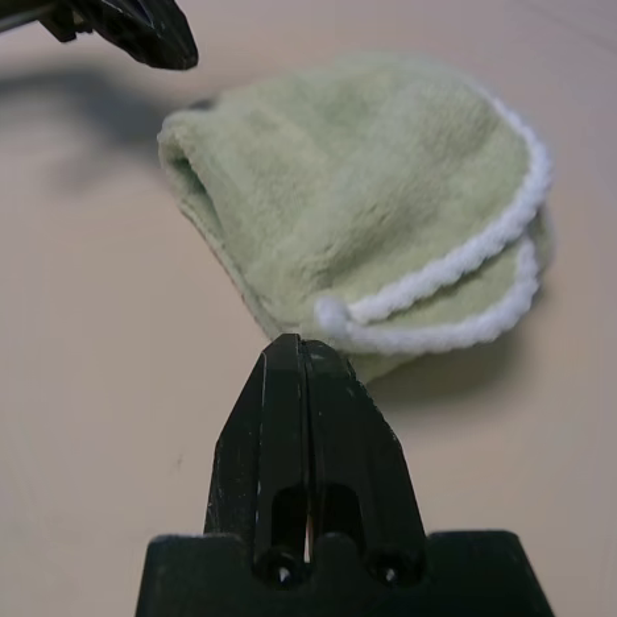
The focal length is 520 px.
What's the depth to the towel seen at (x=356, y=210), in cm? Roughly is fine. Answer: 19
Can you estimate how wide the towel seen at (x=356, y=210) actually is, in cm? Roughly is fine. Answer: 13
